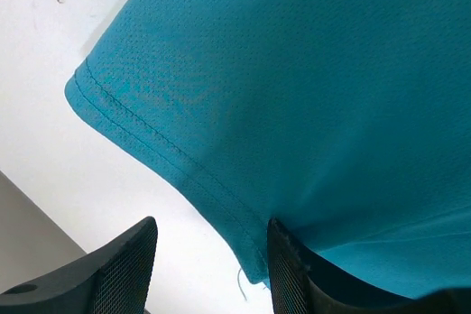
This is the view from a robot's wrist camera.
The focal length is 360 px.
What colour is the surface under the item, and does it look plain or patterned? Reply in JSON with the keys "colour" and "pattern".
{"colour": "white", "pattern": "plain"}
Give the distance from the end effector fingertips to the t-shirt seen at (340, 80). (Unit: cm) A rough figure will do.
about 8cm
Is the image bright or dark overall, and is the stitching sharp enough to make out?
Fairly bright, stitching visible
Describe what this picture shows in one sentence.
Two black, ridged gripper fingers are at the bottom edge of the view, next to the stitched hem of a teal piece of fabric with a loose thread hanging from its corner.
